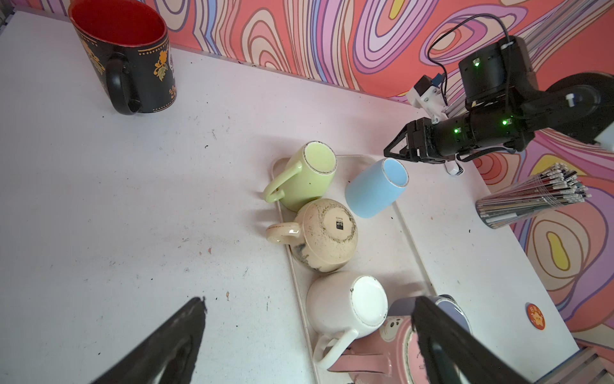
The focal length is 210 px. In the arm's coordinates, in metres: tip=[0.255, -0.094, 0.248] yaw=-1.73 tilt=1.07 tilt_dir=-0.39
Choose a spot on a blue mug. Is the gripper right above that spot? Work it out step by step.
Blue mug: at (380, 184)
Where the gripper would land: (238, 327)
Error right in the image ~ 0.194 m
Error up in the image ~ 0.192 m
Image right, in the arm's axes = (cos(yaw), sin(yaw)) = (cos(-1.73), sin(-1.73)) = (-0.159, -0.987)
Image up, in the arm's axes = (-sin(yaw), cos(yaw)) = (0.987, -0.159)
Move = error right * image right + error up * image up = 0.194 * (-0.159, -0.987) + 0.192 * (0.987, -0.159) = (0.159, -0.222) m
New position = tip + move = (0.255, -0.094) + (0.159, -0.222) = (0.414, -0.316) m
Length of the move = sqrt(0.159**2 + (-0.222)**2) = 0.273 m
Lined up (within 0.02 m)? 0.273 >= 0.02, so no
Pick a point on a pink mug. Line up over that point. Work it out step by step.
Pink mug: at (382, 357)
Where the gripper would land: (238, 327)
Error right in the image ~ 0.144 m
Error up in the image ~ -0.029 m
Image right, in the arm's axes = (cos(yaw), sin(yaw)) = (cos(-1.73), sin(-1.73)) = (-0.159, -0.987)
Image up, in the arm's axes = (-sin(yaw), cos(yaw)) = (0.987, -0.159)
Move = error right * image right + error up * image up = 0.144 * (-0.159, -0.987) + (-0.029) * (0.987, -0.159) = (-0.052, -0.138) m
New position = tip + move = (0.255, -0.094) + (-0.052, -0.138) = (0.203, -0.232) m
Length of the move = sqrt((-0.052)**2 + (-0.138)**2) = 0.147 m
Lined up before moving (within 0.02 m)? 0.147 >= 0.02, so no
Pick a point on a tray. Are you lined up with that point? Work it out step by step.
Tray: at (387, 258)
Where the gripper would land: (238, 327)
Error right in the image ~ 0.260 m
Error up in the image ~ 0.105 m
Image right, in the arm's axes = (cos(yaw), sin(yaw)) = (cos(-1.73), sin(-1.73)) = (-0.159, -0.987)
Image up, in the arm's axes = (-sin(yaw), cos(yaw)) = (0.987, -0.159)
Move = error right * image right + error up * image up = 0.260 * (-0.159, -0.987) + 0.105 * (0.987, -0.159) = (0.062, -0.273) m
New position = tip + move = (0.255, -0.094) + (0.062, -0.273) = (0.317, -0.367) m
Length of the move = sqrt(0.062**2 + (-0.273)**2) = 0.280 m
Lined up (within 0.02 m)? 0.280 >= 0.02, so no
